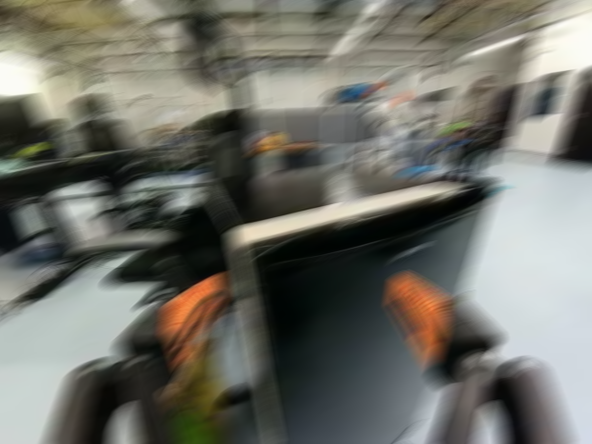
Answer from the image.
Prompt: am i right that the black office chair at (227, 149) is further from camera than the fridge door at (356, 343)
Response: yes

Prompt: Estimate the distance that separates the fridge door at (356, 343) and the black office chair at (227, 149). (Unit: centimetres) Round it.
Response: 69

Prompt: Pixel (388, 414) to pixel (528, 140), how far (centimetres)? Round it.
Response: 820

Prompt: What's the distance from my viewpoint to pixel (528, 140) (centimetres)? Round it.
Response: 567

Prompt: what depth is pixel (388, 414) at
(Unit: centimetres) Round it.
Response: 54

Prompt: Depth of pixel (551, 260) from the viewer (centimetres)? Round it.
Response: 156

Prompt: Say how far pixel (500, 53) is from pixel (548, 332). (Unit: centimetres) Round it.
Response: 874

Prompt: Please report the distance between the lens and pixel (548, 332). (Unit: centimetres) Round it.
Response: 101

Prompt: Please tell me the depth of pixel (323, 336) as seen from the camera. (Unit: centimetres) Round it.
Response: 30

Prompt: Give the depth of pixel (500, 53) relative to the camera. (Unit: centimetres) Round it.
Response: 606

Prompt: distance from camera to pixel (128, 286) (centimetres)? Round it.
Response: 145

